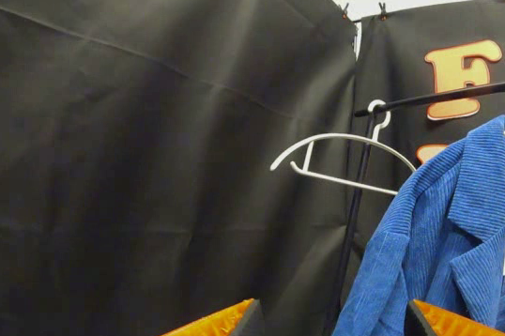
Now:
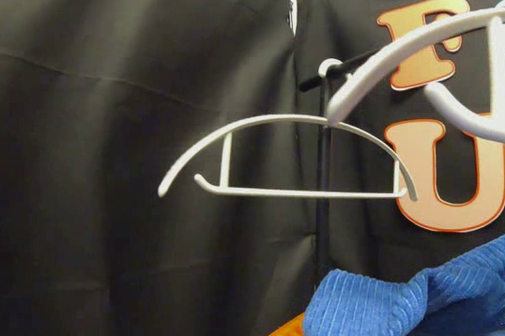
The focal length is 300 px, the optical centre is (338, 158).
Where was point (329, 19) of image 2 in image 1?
[387, 48]
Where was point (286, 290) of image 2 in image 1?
[318, 264]
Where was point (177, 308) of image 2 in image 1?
[235, 258]
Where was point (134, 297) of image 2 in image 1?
[207, 244]
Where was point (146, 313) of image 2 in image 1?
[212, 257]
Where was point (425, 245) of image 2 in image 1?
hidden
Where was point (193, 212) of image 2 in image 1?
[263, 192]
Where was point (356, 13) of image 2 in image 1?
[409, 46]
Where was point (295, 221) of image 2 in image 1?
[336, 212]
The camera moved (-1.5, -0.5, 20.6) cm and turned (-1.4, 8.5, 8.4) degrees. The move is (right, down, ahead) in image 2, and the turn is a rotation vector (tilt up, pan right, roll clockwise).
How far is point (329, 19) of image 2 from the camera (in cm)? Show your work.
Same point in image 1: (387, 48)
Lens distortion: too large to triangulate
Estimated depth ≈ 87.2 cm
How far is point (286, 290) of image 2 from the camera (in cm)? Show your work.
Same point in image 1: (318, 264)
Lens distortion: too large to triangulate
Estimated depth ≈ 73.3 cm
